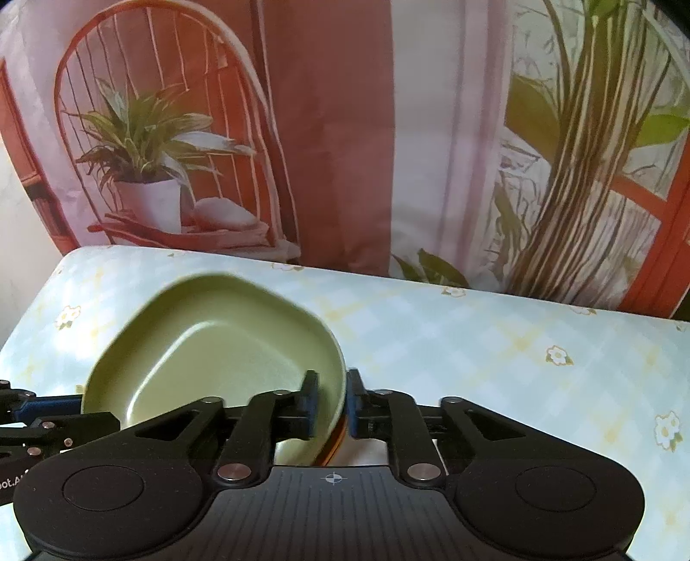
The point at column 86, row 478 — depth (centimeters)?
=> Maybe 4.3 centimeters.
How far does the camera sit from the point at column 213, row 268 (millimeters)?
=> I'd say 330 millimeters.
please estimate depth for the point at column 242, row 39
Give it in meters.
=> I'd estimate 0.207 meters.
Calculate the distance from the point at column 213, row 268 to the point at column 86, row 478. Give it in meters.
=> About 0.306 meters.
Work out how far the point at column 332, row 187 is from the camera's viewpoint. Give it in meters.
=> Somewhere near 0.314 meters.
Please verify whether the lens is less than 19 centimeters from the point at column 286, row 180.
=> No.
